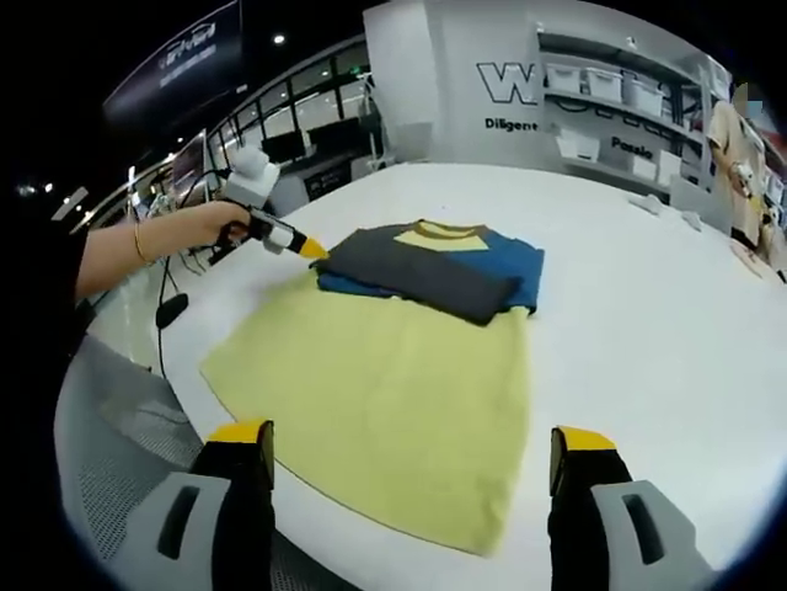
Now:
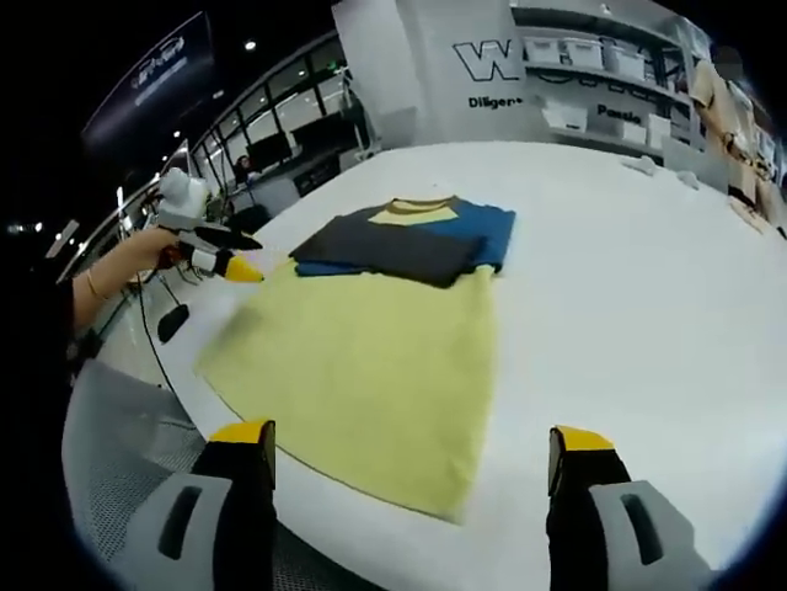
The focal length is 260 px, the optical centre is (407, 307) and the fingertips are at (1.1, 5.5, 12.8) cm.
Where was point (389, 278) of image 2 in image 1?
[420, 307]
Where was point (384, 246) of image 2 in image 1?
[416, 272]
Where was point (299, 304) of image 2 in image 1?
[319, 319]
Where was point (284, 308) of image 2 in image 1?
[302, 320]
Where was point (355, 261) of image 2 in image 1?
[385, 283]
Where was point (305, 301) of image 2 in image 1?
[326, 316]
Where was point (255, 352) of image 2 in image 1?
[263, 357]
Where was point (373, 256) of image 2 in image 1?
[404, 281]
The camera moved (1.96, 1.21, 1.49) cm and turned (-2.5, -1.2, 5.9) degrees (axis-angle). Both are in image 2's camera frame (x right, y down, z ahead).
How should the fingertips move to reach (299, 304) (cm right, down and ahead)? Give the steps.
Same point in image 1: (319, 319)
Lens distortion: too large to triangulate
Depth ≈ 30.9 cm
Right of the camera ≈ -13.8 cm
Down from the camera ≈ -0.4 cm
Offset = (right, down, depth) - fingertips = (-13.8, -0.4, 30.9) - (1.1, 5.5, 12.8) = (-14.9, -5.9, 18.1) cm
Between the fingers? no
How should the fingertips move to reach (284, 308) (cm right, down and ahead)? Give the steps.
Same point in image 1: (302, 320)
Lens distortion: too large to triangulate
Depth ≈ 31.3 cm
Right of the camera ≈ -16.1 cm
Down from the camera ≈ 0.1 cm
Offset = (right, down, depth) - fingertips = (-16.1, 0.1, 31.3) - (1.1, 5.5, 12.8) = (-17.2, -5.4, 18.5) cm
Between the fingers? no
